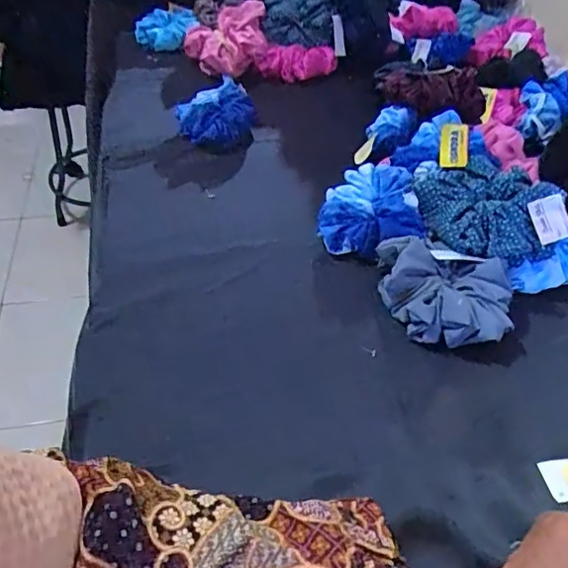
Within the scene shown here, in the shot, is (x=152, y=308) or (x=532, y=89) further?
(x=532, y=89)

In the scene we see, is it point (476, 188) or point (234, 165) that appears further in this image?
point (234, 165)

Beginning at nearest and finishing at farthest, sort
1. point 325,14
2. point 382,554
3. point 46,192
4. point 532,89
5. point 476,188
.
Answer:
point 382,554
point 476,188
point 532,89
point 325,14
point 46,192

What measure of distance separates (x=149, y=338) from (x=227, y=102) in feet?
1.30

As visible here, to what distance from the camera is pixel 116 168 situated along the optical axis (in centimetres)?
69.8

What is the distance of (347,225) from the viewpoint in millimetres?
568

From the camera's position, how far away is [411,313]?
1.552 feet

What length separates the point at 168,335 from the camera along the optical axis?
50.5cm

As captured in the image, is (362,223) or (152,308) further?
(362,223)

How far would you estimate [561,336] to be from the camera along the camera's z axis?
19.76 inches

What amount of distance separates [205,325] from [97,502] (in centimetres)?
23.3

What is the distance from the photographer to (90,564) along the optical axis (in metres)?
0.28

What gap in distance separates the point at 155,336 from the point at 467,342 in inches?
10.77

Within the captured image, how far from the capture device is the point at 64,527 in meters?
0.28

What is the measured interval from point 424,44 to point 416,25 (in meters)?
0.05

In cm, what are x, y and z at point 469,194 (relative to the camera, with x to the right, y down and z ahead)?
(18.1, -8.7, 54.1)

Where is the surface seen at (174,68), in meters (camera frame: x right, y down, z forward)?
(-0.191, -0.376, 0.970)

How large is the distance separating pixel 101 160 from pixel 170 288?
28.0 cm

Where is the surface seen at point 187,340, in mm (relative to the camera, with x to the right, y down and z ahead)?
(-88, 52, 505)

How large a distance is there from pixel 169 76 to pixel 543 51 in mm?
618

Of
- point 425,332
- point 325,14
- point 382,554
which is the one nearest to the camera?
point 382,554

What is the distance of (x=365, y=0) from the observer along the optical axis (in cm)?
87.8

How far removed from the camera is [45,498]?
0.907 feet
